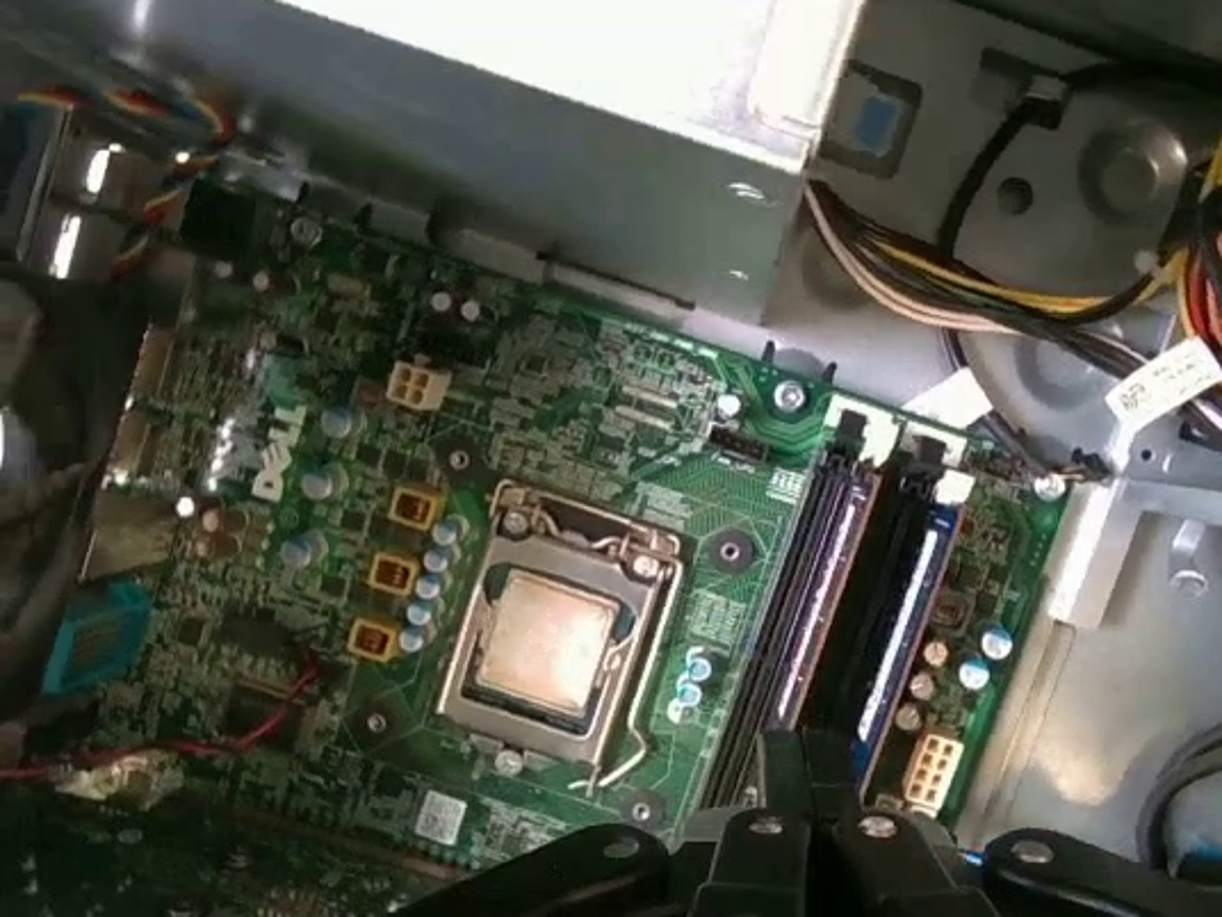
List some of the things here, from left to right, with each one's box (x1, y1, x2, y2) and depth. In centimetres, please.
1. thin red cable: [0, 648, 319, 780], 24.2 cm
2. multicolored cable bundle: [16, 84, 237, 278], 17.6 cm
3. silver CPU processor: [438, 481, 682, 769], 23.5 cm
4. black cable: [939, 331, 1051, 474], 23.4 cm

